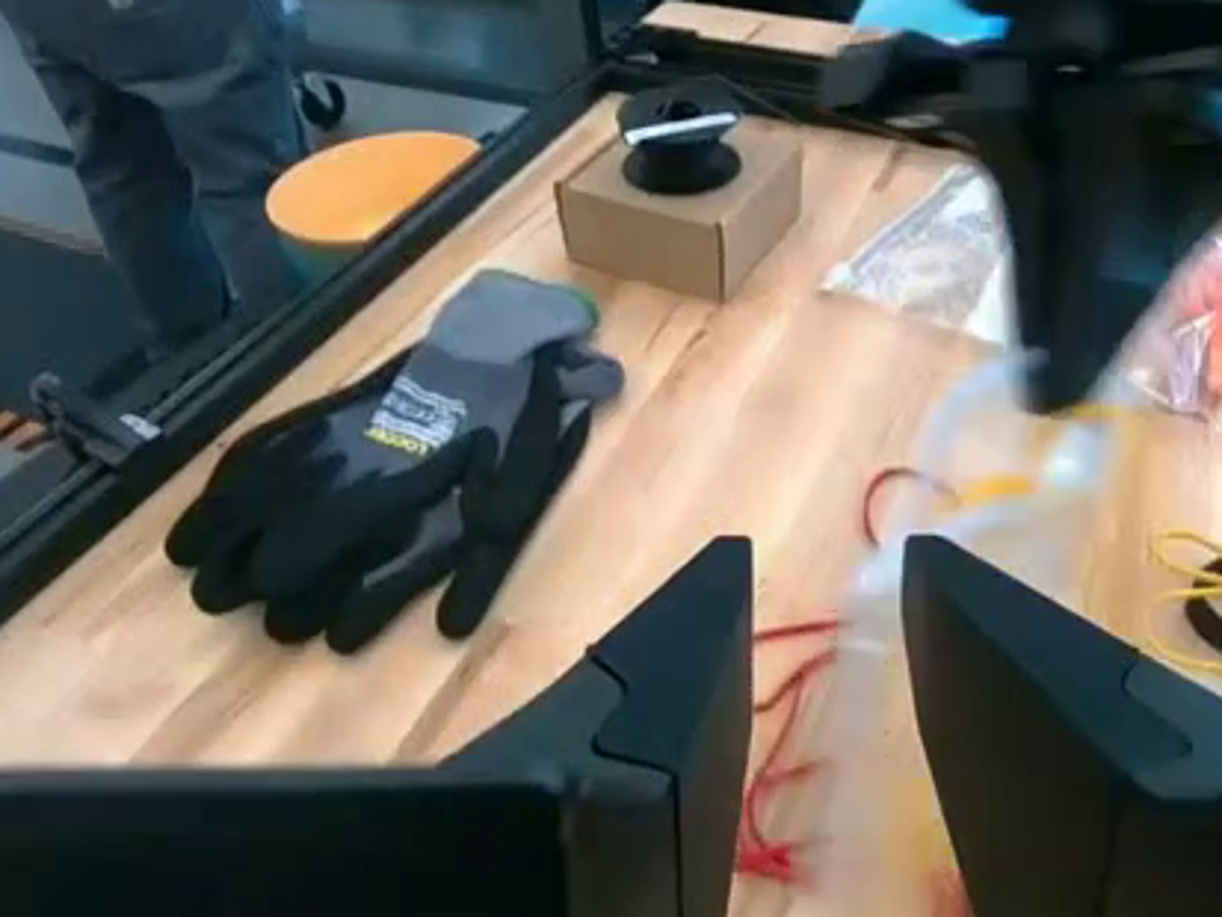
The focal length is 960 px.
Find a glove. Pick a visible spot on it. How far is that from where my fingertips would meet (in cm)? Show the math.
Where the fingertips would meet: pixel (838, 586), depth ≈ 11.0 cm
Glove: pixel (377, 495), depth ≈ 40.5 cm
Forward = object depth − fingertip depth = 40.5 − 11.0 = 29.5 cm
Right of the fingertips ≈ -16.8 cm
Down from the fingertips ≈ 1.3 cm
Straight-line distance = √(forward² + right² + down²) = √(29.5² + (-16.8)² + 1.3²) = 34.0 cm
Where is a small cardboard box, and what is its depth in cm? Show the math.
Pixel: (679, 244)
Opposite edges: (566, 239), (799, 198)
Size in pixels = √((799 − 566)² + (239 − 198)²) = 237 px
Real size ≈ 14.0 cm
Depth = focal length × real size ÷ size in pixels = 960 × 14.0 ÷ 237 = 56.7 cm
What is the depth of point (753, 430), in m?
0.46
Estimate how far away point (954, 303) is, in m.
0.53
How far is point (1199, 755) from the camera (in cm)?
5.9
